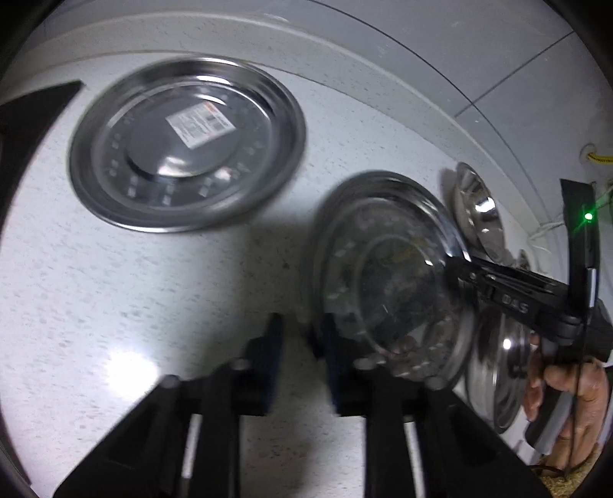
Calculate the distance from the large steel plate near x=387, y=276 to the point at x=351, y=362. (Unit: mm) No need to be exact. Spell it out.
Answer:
Ninety-four millimetres
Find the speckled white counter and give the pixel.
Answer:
x=115, y=291
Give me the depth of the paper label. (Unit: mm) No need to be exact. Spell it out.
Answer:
One hundred thirty-six millimetres
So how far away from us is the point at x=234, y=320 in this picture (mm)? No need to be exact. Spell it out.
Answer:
One hundred sixteen millimetres
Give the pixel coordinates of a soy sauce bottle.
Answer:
No soy sauce bottle in this image
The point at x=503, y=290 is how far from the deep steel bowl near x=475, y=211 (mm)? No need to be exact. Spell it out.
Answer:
One hundred fifty-three millimetres
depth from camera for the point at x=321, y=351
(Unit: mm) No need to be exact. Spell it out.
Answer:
One hundred twenty-two millimetres
